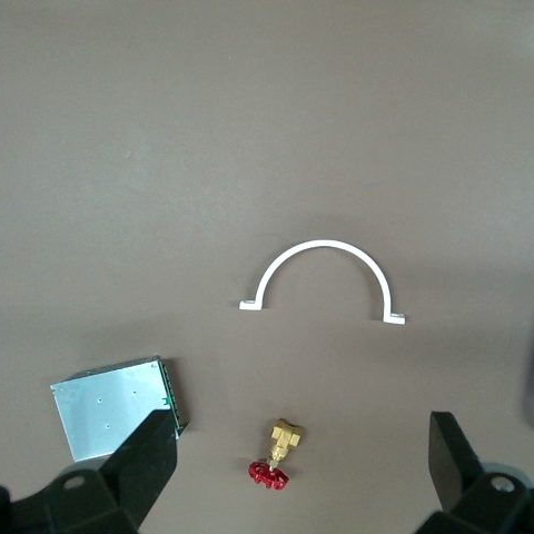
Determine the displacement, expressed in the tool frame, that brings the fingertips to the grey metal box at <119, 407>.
Move the gripper 0.237 meters to the left, 0.127 meters down and 0.330 meters forward.
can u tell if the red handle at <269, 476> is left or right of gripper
Left, that's it.
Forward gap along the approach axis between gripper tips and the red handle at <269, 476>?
Around 0.337 meters forward.
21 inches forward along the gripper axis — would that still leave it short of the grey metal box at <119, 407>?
no
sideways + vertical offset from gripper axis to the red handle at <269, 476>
In the gripper's frame, pointing the fingers straight at the red handle at <269, 476> calls for a shift of 0.063 meters to the left and 0.216 meters down.
